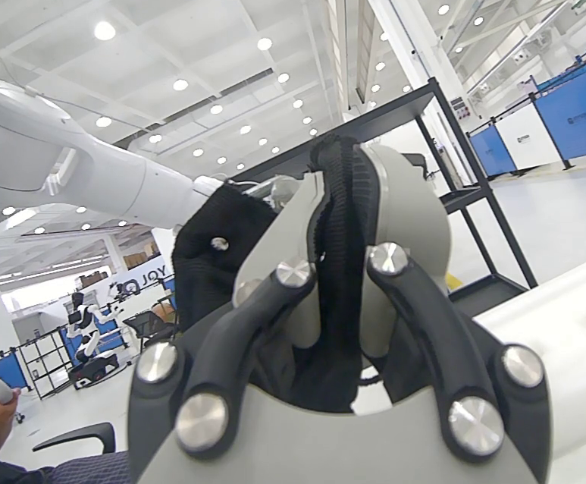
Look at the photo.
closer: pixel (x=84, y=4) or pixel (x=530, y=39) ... Pixel (x=84, y=4).
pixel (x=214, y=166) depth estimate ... 6.97 meters.
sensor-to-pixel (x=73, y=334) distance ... 4.74 meters.
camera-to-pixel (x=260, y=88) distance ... 6.19 meters.
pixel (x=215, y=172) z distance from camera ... 7.08 meters.
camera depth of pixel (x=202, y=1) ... 4.20 meters.
